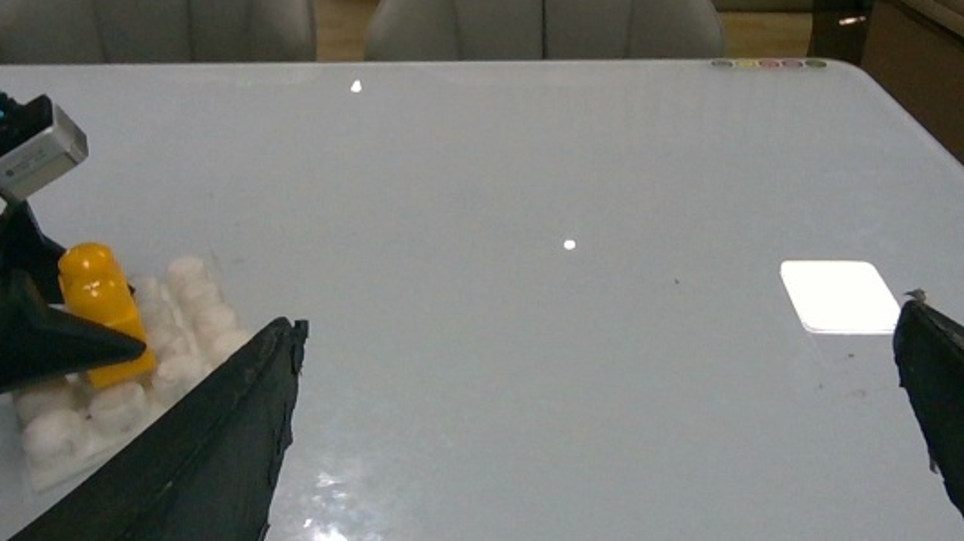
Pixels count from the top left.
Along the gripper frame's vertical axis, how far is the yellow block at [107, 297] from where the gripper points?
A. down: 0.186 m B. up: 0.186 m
A
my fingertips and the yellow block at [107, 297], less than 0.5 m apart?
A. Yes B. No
A
